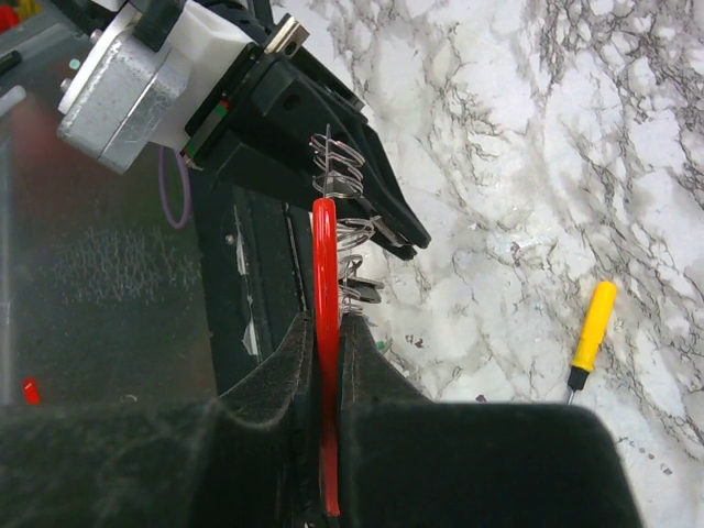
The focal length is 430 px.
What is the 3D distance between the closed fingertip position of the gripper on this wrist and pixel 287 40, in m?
0.12

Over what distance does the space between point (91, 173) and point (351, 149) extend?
594 mm

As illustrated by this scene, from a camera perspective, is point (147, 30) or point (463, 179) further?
point (463, 179)

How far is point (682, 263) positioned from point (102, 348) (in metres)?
0.68

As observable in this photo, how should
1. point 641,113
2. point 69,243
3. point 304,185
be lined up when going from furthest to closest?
1. point 69,243
2. point 641,113
3. point 304,185

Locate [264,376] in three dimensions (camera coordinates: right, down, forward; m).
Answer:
(-0.019, 0.023, 0.089)

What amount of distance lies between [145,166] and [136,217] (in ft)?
0.24

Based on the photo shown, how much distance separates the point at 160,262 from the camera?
572 mm

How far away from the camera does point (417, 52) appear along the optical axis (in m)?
0.50

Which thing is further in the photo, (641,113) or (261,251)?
(261,251)

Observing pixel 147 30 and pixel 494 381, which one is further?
pixel 494 381

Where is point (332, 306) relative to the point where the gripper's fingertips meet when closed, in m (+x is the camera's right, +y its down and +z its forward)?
(0.000, -0.009, -0.035)

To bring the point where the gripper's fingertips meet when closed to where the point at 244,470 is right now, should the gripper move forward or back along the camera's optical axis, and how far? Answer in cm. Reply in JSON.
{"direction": "back", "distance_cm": 9.9}

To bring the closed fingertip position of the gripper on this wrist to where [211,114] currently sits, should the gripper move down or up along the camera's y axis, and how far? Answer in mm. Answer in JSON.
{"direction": "up", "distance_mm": 86}

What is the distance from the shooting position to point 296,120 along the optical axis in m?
0.19

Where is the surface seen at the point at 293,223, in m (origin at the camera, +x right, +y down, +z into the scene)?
(-0.076, -0.053, 0.525)

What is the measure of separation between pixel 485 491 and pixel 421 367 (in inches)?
16.75

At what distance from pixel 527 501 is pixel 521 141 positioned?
1.542 ft

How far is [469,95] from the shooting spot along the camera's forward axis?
18.57 inches

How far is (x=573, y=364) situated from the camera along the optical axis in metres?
0.38

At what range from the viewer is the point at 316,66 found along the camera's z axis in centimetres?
21.6

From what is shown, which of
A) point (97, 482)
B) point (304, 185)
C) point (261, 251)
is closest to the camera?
point (97, 482)

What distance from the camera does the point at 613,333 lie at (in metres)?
0.39

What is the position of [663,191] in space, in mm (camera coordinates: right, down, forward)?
(286, -70, 395)

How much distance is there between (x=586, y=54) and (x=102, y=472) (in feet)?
1.75

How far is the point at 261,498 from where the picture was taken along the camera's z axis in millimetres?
58

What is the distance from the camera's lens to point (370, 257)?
1.569 feet
